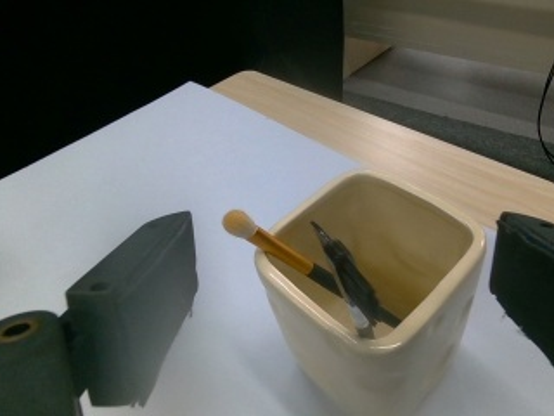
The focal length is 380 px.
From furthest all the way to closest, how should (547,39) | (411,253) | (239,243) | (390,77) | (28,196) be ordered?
(390,77), (547,39), (28,196), (239,243), (411,253)

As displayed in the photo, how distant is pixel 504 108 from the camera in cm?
140.9

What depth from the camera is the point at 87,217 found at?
0.397 m

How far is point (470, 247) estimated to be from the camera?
15.3 cm

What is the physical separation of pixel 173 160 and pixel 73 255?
143mm

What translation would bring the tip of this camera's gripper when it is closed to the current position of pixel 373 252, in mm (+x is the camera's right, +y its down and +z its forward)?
(41, 21, 119)

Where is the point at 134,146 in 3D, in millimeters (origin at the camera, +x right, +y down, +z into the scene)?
(-174, -75, 477)

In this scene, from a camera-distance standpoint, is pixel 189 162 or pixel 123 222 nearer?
pixel 123 222

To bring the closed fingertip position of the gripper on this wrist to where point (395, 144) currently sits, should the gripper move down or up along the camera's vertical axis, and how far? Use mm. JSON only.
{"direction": "up", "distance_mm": 77}

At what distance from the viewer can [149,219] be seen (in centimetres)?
37.5

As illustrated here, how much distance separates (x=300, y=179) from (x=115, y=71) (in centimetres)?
60.4

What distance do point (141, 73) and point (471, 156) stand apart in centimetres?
71.2

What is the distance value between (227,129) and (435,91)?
4.675 ft

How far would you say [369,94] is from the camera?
1695 mm

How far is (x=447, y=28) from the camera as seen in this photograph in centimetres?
124.9

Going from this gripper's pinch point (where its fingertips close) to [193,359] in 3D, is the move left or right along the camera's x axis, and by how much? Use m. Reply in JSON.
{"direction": "left", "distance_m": 0.076}

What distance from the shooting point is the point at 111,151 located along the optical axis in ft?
1.573

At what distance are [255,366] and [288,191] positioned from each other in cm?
16.6

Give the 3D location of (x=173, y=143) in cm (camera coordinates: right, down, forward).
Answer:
(-12.3, -7.8, 46.5)

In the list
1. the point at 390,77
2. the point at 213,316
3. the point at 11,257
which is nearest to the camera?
the point at 213,316

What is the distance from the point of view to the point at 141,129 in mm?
505

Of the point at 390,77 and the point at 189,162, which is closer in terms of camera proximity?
the point at 189,162

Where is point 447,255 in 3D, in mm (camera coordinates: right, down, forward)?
(86, 24, 182)

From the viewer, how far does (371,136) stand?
0.430 meters

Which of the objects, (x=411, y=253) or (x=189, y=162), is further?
(x=189, y=162)

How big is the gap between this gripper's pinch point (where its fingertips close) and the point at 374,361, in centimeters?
5.5

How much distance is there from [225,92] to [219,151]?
186 millimetres
